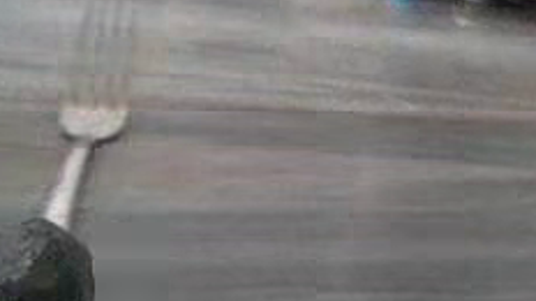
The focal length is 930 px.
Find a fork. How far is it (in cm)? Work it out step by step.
Location: (98, 93)
Edge pixels: (60, 109), (123, 125)
Span in the image = sqrt((123 - 60)^2 + (125 - 109)^2) = 65 px
Real span: about 2.4 cm
Distance from the camera = focal length * real span / span in the image = 930 * 2.4 / 65 = 34.3 cm
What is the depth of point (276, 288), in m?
0.25
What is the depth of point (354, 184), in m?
0.32
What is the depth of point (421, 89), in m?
0.41
